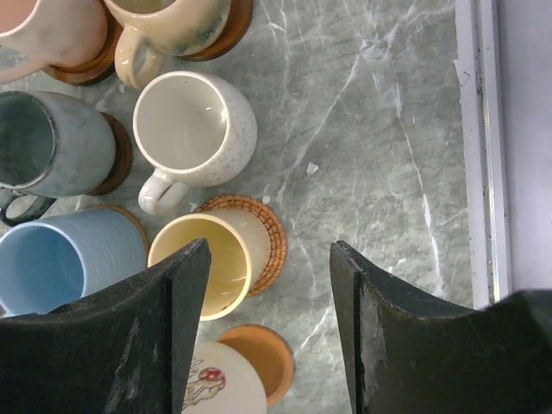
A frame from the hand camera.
Check: pixel 329,310 nearer than 10 centimetres to camera? (yes/no)
Answer:
no
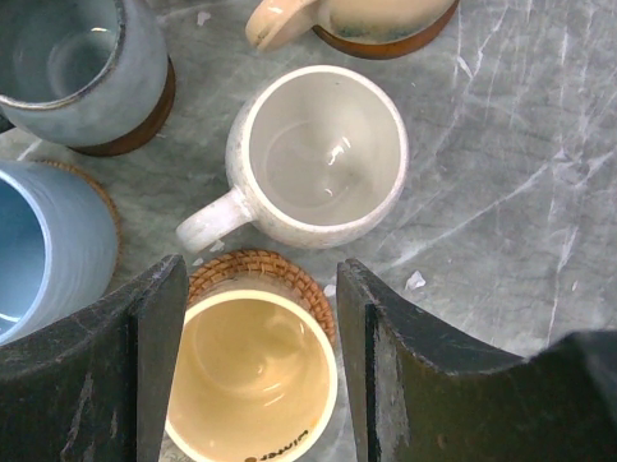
Check: pixel 365,387 nearer than 24 centimetres to camera? (yes/no)
Answer:
yes
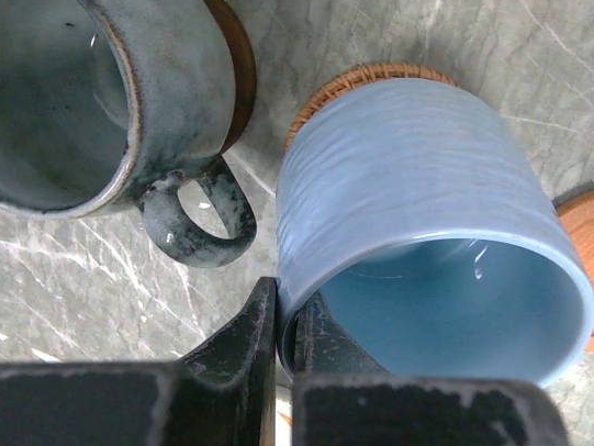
Check: pixel 522,121 nearer than 30 centimetres to camera? (yes/no)
Answer:
yes
